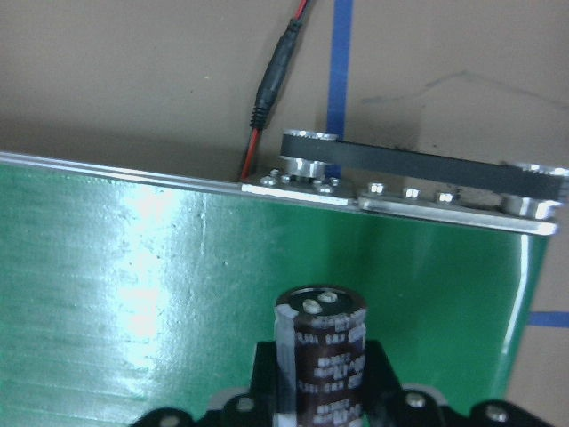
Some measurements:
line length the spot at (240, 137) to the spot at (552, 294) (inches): 8
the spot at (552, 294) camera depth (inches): 9
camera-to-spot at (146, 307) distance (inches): 7
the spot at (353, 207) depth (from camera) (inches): 7
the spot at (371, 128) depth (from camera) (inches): 9
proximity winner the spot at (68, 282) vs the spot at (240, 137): spot at (68, 282)
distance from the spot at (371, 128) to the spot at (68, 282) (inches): 7
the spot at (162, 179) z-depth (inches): 7
